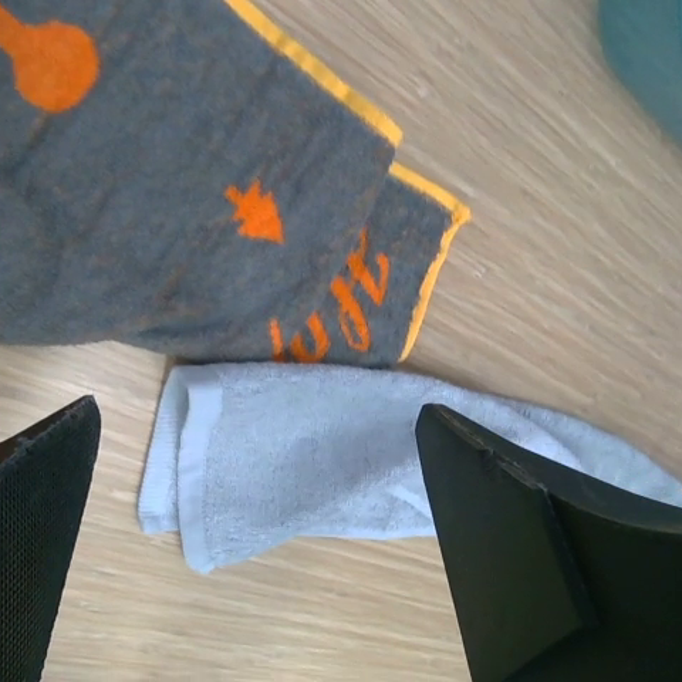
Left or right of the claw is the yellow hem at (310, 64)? right
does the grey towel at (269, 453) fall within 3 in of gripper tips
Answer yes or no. no
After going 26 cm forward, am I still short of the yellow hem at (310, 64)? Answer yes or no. no
